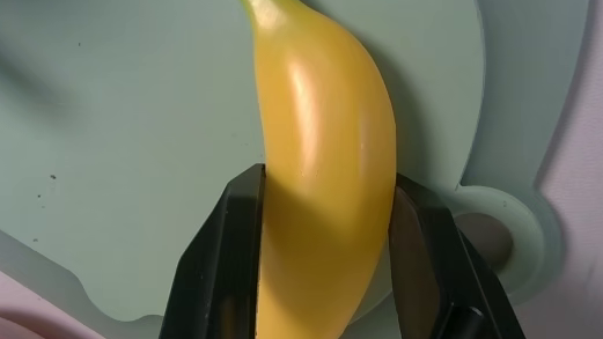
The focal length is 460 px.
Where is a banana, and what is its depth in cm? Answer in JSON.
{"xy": [324, 101], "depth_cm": 10.5}
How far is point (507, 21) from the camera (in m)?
0.117
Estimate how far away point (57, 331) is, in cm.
21.5
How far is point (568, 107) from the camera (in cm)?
11.8
